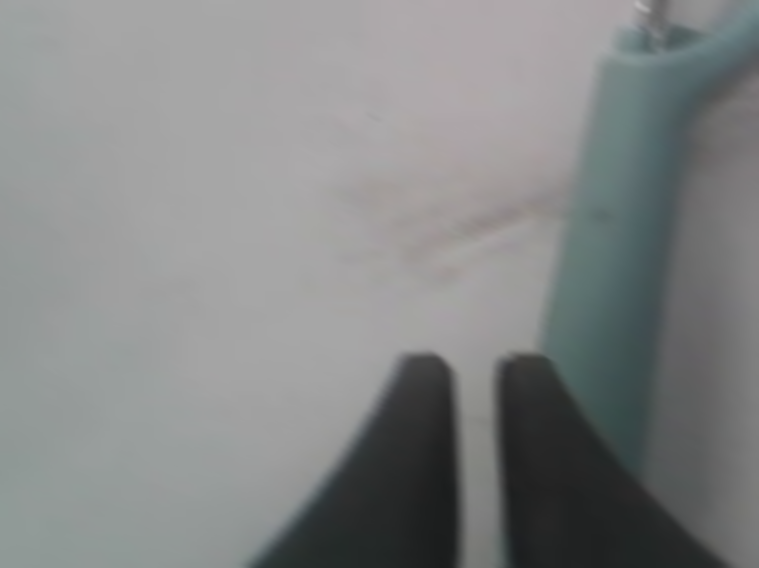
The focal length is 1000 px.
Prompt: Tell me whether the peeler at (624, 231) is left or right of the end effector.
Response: right

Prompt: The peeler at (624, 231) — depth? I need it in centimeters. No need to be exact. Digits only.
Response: 17

